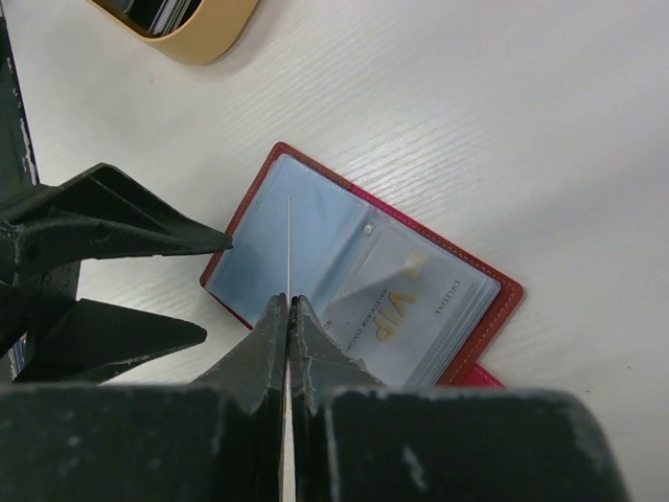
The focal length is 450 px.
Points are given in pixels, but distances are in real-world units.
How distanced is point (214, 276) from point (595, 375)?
202mm

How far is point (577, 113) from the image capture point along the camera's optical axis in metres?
0.214

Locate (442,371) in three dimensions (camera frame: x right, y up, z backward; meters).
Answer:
(0.050, -0.057, -0.218)

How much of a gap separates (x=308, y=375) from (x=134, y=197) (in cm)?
18.7

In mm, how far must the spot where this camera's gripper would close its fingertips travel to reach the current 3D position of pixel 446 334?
98

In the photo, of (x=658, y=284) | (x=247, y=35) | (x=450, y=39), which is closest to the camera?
(x=658, y=284)

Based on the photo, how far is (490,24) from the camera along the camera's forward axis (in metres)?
0.231

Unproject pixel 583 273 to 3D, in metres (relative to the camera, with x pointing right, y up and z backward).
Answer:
(0.109, -0.010, -0.208)

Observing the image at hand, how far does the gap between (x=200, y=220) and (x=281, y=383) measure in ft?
0.762

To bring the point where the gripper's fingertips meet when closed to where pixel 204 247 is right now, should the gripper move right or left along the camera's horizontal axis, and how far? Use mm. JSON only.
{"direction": "left", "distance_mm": 52}

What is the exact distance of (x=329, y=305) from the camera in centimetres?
24.2

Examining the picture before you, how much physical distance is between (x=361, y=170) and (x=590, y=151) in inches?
4.21

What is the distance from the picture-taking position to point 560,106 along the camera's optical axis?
21.6 cm

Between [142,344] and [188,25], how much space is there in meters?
0.185

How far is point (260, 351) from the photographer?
9.4 centimetres

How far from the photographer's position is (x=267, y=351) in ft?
0.309

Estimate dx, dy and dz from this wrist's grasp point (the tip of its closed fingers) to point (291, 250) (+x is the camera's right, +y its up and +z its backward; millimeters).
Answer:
(-10, 18, -107)

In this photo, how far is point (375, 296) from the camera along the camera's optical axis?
0.758 feet

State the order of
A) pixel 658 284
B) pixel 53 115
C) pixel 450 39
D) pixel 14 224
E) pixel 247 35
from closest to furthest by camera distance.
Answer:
1. pixel 14 224
2. pixel 658 284
3. pixel 450 39
4. pixel 247 35
5. pixel 53 115

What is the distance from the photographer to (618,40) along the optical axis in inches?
8.27

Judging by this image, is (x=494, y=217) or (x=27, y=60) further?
(x=27, y=60)

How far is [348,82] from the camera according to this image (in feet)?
0.849

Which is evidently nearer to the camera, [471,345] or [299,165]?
[471,345]

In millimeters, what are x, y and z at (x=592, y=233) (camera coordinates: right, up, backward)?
(112, 7, -208)

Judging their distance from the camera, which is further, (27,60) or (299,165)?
(27,60)

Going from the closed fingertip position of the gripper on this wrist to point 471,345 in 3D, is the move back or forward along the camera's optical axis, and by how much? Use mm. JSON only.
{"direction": "forward", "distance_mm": 67}

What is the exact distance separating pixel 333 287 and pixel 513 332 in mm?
89
